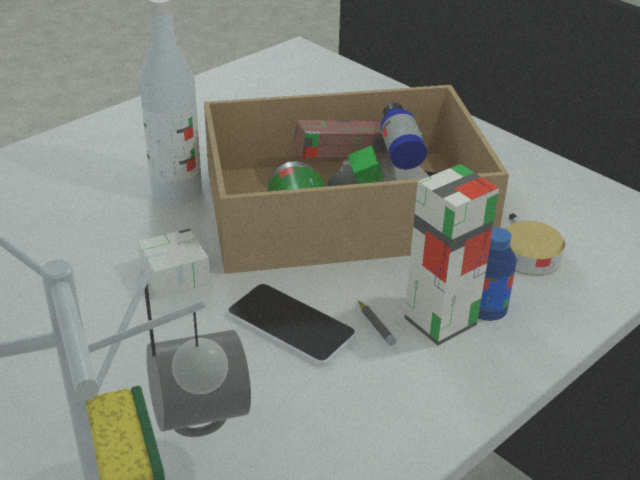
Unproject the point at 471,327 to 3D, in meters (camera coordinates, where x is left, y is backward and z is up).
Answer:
(-0.188, -1.137, -0.109)

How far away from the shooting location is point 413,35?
1.777 metres

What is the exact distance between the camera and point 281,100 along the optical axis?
1363 millimetres

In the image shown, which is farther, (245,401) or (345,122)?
(345,122)

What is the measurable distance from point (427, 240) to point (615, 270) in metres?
0.335

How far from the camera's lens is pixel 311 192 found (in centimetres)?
116.3

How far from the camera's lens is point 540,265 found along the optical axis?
1211 mm

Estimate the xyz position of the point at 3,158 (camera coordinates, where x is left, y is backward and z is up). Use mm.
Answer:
(498, -1438, 128)

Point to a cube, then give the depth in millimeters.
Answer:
(366, 166), 1295 millimeters

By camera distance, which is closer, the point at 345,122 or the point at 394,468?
the point at 394,468

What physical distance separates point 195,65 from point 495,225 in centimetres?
267.4

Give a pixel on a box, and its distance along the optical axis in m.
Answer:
[449,252], 1.026 m

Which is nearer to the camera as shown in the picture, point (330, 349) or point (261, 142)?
point (330, 349)

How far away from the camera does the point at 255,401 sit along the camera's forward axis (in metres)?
1.031

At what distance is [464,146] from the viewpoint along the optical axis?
134.9cm

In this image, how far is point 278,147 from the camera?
1.410 meters

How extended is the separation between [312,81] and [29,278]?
68.9 cm

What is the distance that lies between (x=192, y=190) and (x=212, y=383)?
684 mm

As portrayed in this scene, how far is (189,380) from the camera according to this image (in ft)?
2.254
